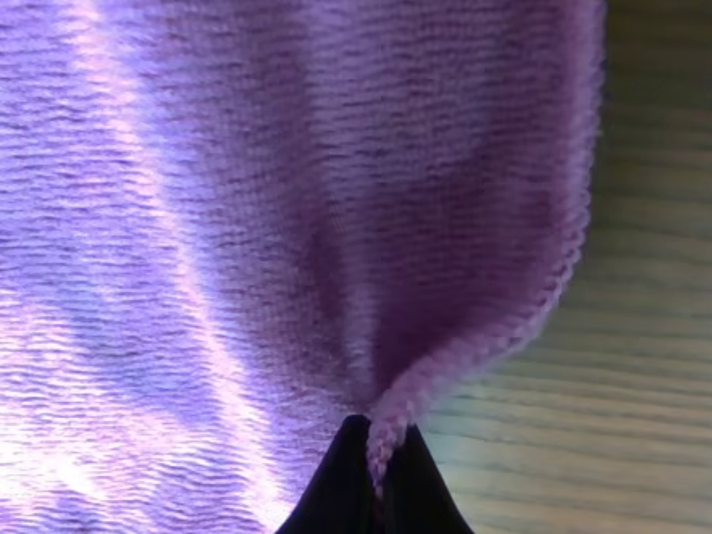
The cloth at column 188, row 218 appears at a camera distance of 9.5 centimetres.
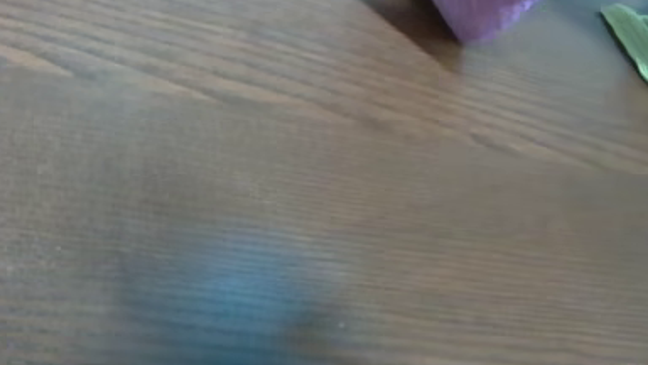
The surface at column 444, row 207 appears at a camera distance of 31.6 centimetres.
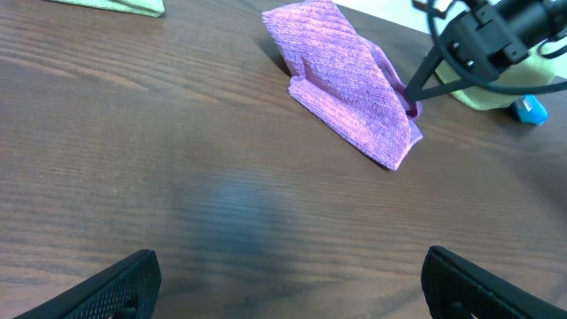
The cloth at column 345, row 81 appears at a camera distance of 31.5 centimetres.
